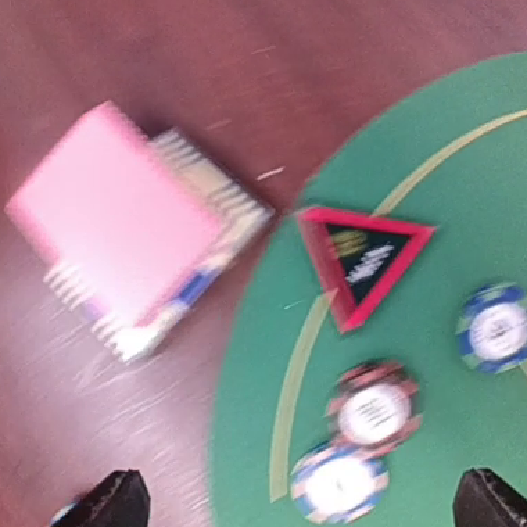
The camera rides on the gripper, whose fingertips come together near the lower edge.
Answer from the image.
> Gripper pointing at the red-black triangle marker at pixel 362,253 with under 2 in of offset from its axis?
Yes
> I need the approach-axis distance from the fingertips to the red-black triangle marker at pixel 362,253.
Projected onto the approach axis, the distance from the fingertips to the red-black triangle marker at pixel 362,253 comes to 135 mm.
